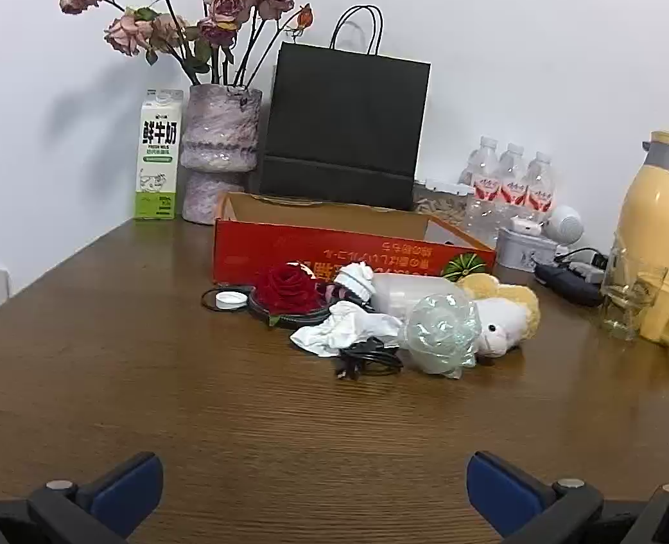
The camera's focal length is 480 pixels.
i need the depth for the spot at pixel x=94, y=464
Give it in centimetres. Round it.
Looks like 22 centimetres.
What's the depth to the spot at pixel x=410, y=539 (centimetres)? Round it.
Roughly 20 centimetres from the viewpoint.
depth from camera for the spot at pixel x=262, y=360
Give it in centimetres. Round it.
Around 36 centimetres.
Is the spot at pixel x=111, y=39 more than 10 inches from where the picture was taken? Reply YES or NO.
YES
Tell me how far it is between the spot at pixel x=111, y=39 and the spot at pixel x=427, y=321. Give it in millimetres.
Straight line: 601 millimetres.
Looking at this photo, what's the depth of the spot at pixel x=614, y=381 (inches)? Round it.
Maybe 16 inches.
